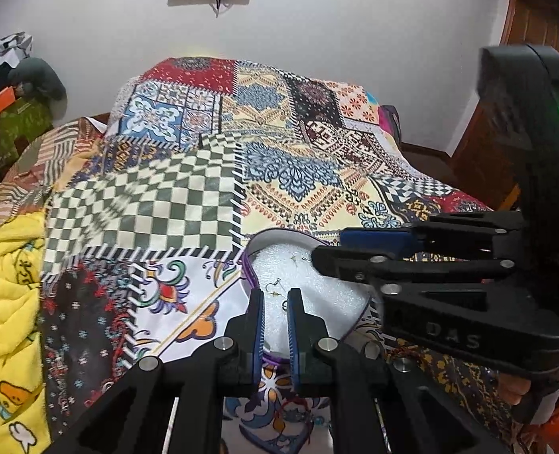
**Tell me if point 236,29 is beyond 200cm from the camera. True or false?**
false

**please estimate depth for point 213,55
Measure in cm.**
104.7

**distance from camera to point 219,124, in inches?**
18.7

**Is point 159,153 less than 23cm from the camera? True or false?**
false

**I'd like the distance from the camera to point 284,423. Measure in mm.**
118

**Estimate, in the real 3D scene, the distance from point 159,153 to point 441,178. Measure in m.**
1.960

